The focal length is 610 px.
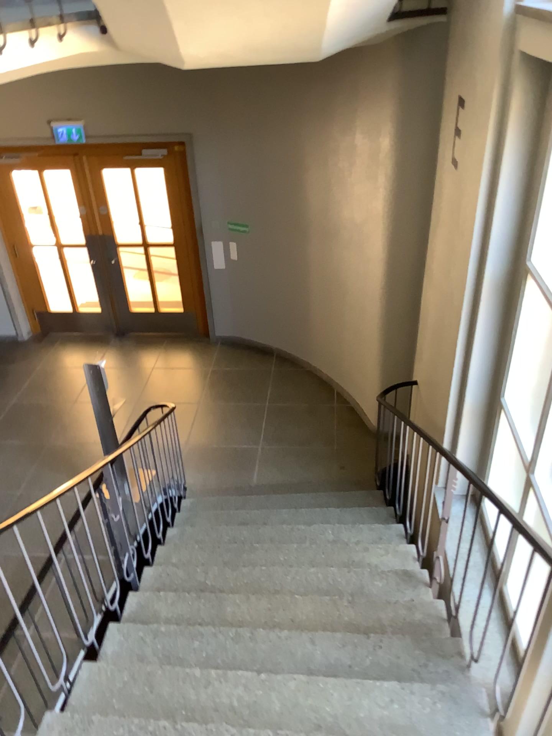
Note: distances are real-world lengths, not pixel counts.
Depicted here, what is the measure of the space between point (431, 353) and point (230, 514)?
1821 mm

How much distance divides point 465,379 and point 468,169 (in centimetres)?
124

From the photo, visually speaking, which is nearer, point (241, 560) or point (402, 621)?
point (402, 621)

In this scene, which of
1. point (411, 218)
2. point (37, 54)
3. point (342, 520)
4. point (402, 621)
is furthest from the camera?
point (411, 218)

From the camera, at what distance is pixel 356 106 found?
4.83m

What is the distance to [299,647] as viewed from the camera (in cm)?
263

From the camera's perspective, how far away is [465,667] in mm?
2469

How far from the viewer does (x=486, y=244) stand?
10.6ft

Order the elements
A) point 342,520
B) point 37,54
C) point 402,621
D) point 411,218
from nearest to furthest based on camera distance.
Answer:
point 402,621 < point 37,54 < point 342,520 < point 411,218

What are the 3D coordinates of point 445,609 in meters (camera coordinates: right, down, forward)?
(0.84, 1.22, 2.97)

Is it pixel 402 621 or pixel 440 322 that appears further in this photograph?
pixel 440 322

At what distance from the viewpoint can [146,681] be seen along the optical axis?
2.43m

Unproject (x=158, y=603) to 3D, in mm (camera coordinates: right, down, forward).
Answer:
(-593, 1240, 3088)

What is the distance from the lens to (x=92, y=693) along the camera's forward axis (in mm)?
2338

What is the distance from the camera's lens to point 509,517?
6.95 feet

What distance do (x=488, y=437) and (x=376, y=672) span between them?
1.71 meters

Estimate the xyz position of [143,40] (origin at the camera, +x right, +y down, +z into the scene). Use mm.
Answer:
(-736, -1797, 3412)

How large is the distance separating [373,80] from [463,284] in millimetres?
1997

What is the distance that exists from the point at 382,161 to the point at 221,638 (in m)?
3.62

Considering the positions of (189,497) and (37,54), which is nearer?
(37,54)

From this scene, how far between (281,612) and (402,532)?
4.47 feet

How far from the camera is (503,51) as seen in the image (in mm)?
2713

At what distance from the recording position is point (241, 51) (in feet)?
11.2
